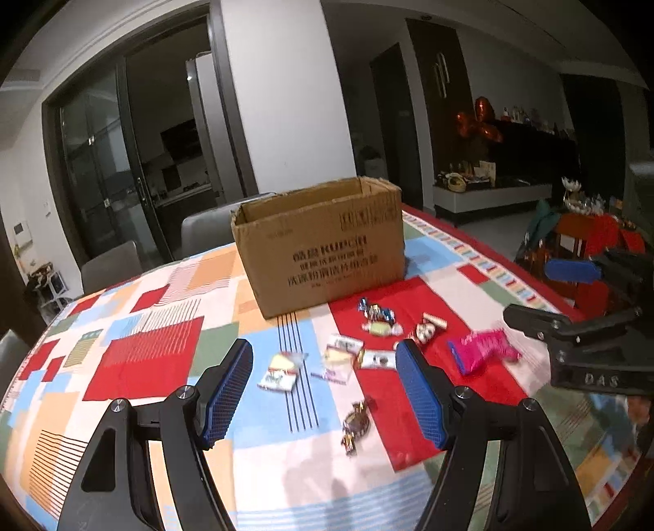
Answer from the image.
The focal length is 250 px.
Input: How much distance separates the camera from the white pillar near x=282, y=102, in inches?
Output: I'd say 45.2 inches.
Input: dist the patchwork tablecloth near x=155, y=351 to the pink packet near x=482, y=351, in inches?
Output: I'd say 18.5 inches.
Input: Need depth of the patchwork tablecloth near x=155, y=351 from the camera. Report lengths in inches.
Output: Estimated at 13.5 inches.
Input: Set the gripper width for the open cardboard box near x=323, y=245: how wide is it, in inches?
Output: I'd estimate 9.1 inches.
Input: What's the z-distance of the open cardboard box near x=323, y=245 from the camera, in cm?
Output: About 33.2 centimetres.
